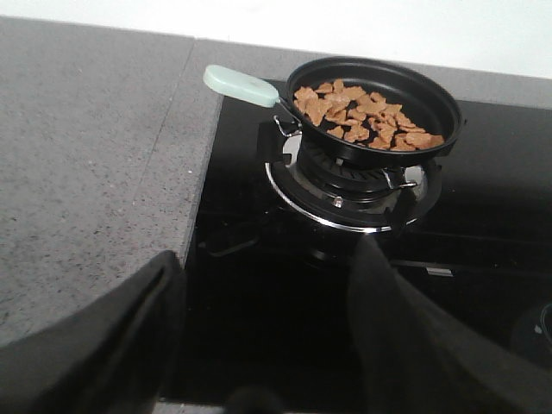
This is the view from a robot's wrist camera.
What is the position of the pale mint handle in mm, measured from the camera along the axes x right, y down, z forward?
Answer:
(-30, -80, 333)
